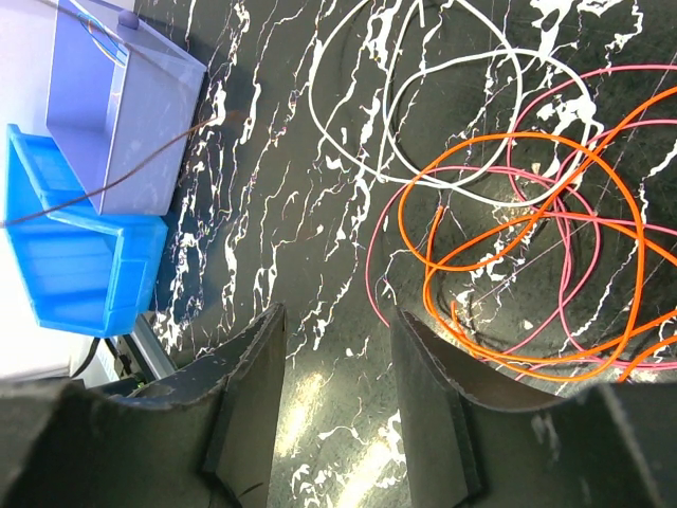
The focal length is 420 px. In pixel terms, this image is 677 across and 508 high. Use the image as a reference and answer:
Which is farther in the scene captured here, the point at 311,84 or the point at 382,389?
the point at 311,84

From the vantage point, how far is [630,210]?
175 millimetres

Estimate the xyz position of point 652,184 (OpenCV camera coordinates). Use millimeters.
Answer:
(128, -31, 169)

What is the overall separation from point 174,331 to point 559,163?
42.9 cm

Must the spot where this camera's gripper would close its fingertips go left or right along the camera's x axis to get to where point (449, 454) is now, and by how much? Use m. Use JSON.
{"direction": "right", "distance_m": 0.020}

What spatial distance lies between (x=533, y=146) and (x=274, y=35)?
0.747 ft

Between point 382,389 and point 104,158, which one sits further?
point 104,158

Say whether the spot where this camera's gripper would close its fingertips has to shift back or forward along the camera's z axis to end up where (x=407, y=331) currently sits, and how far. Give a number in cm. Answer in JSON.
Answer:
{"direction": "back", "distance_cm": 3.7}

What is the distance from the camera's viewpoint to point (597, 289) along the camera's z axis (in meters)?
0.185

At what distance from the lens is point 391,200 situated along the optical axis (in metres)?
0.258

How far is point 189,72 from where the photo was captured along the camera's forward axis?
1.261 feet

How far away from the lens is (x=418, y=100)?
0.792 feet

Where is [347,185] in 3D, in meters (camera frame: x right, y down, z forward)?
(0.003, -0.050, 0.283)

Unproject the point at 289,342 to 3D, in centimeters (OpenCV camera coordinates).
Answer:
(-4.3, 6.8, 33.6)

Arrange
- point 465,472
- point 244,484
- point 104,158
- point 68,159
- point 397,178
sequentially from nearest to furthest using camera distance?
point 465,472 < point 244,484 < point 397,178 < point 68,159 < point 104,158

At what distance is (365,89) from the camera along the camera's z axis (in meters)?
0.267

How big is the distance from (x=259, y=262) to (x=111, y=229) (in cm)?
17.0

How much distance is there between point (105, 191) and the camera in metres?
0.397

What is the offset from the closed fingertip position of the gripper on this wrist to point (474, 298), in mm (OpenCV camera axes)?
(74, 3, 77)

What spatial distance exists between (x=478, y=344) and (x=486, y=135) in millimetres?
111

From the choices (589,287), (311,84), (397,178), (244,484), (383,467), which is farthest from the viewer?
(311,84)

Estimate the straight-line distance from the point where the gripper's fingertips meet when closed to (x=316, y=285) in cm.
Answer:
16.1

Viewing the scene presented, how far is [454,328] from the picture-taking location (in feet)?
0.770

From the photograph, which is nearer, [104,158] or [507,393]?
[507,393]

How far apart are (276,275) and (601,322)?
23.2 cm

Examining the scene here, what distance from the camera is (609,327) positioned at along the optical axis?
0.183m

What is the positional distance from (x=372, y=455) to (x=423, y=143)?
0.683ft
